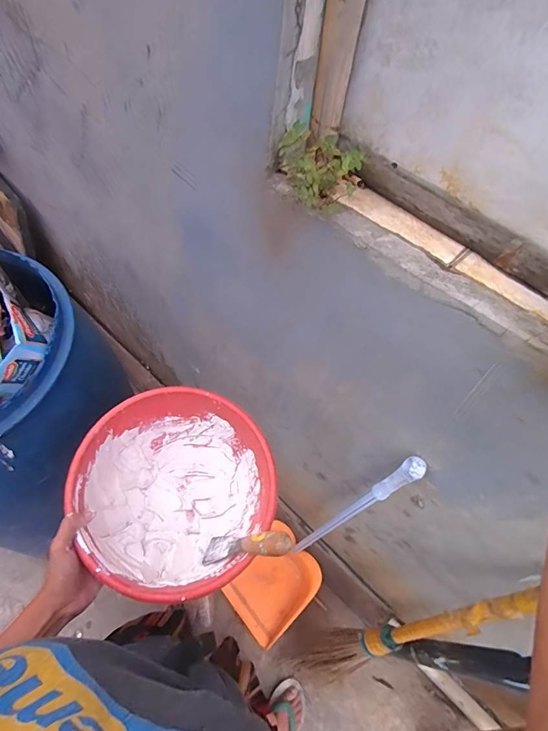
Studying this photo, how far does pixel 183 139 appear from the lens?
62.6 cm

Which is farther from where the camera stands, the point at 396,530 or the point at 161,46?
the point at 396,530

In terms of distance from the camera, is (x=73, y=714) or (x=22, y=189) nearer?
(x=73, y=714)

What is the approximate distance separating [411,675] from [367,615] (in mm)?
184

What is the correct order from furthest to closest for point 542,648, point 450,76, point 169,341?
point 169,341 → point 450,76 → point 542,648

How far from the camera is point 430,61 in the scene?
0.398m

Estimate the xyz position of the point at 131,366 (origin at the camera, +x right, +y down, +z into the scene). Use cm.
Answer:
(-53.7, 0.5, 143.5)

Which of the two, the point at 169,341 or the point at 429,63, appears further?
the point at 169,341

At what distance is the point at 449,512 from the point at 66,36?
1039 mm

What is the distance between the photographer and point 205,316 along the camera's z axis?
3.103ft

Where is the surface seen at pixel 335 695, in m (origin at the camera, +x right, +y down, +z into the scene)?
(0.170, 0.924, 1.096)

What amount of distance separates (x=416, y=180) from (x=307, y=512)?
978 millimetres

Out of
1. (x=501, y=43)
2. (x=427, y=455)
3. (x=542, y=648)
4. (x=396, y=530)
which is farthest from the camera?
(x=396, y=530)

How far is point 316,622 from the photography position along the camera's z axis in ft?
3.768

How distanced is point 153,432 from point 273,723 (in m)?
0.940

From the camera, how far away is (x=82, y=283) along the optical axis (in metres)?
1.371

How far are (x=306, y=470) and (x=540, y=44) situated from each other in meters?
0.879

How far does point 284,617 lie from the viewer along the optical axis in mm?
1119

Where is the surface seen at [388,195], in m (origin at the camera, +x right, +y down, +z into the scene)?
(0.142, -0.212, 0.501)

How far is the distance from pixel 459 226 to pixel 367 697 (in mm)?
1249

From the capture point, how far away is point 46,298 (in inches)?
30.86

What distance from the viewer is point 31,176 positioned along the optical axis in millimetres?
1106

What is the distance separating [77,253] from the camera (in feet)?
4.163
